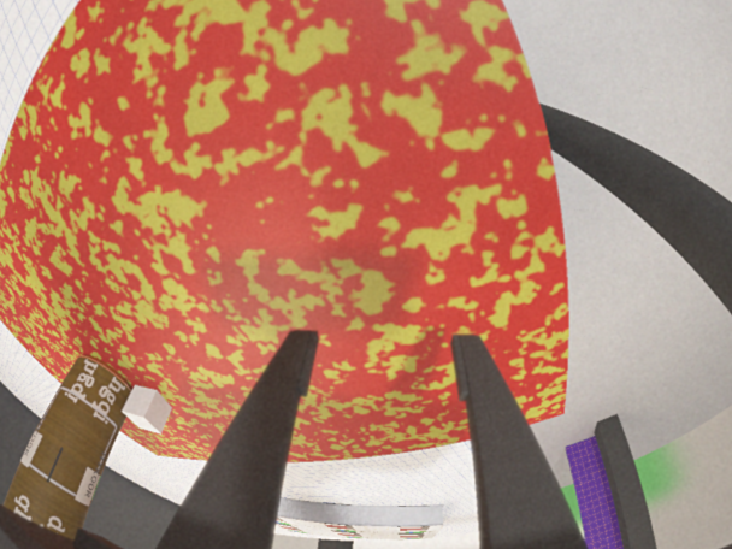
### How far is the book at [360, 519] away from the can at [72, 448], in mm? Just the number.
303

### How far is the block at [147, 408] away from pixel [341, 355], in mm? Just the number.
140

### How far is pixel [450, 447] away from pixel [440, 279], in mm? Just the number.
141

